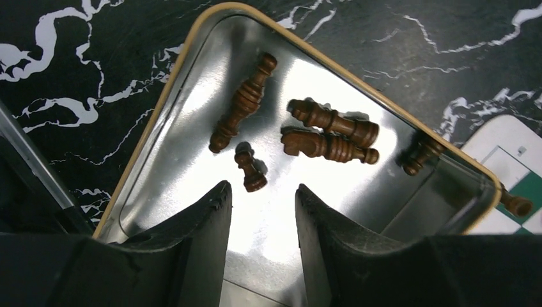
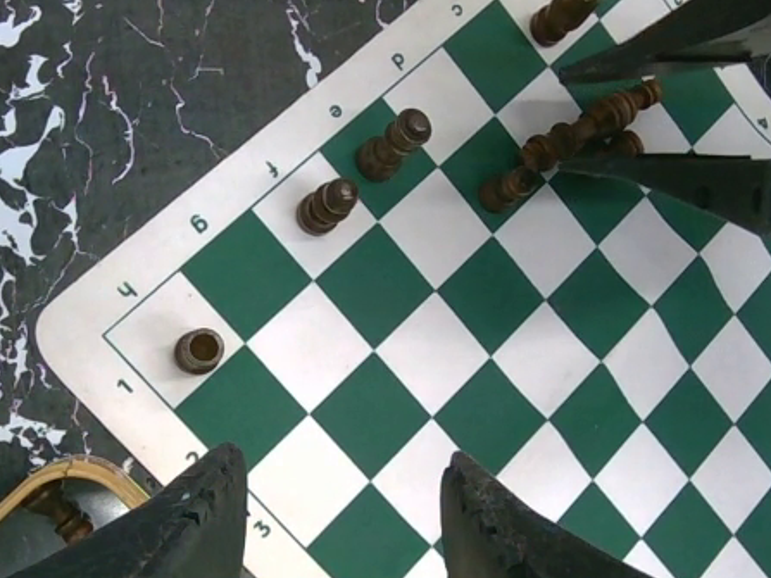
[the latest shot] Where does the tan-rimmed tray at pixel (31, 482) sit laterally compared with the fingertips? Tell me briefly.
0.090 metres to the left, approximately.
